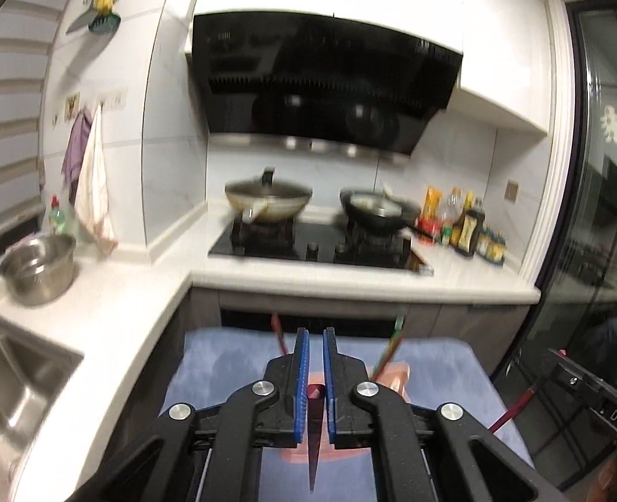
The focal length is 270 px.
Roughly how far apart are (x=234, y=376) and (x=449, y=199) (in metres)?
1.240

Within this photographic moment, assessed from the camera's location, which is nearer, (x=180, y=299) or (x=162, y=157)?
(x=180, y=299)

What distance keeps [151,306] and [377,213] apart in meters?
0.736

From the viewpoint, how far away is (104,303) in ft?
1.683

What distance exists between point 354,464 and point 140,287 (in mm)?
620

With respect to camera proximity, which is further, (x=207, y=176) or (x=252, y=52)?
(x=207, y=176)

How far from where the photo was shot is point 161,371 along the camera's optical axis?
1.817ft

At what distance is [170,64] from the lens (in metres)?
0.594

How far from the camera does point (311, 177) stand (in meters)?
1.213

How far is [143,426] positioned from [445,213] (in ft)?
4.737

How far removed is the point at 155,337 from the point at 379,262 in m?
0.713

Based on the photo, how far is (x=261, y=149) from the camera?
1.153 meters

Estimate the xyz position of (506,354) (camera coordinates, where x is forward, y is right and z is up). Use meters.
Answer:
(0.981, 0.952, -0.487)

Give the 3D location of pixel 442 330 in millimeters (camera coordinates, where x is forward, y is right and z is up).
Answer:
(865, 482, -282)

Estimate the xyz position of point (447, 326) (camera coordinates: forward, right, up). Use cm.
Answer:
(85.8, 49.7, -26.6)

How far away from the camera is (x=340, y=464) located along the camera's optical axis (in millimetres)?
328

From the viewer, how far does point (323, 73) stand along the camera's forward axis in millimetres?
748

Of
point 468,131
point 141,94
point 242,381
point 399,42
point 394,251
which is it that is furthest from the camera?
point 468,131

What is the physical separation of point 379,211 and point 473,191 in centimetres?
76.4

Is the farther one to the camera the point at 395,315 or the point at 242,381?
the point at 395,315

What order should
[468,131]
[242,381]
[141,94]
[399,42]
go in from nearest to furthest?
[242,381], [141,94], [399,42], [468,131]

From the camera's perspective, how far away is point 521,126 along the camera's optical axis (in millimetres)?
849

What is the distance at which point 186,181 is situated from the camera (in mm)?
954
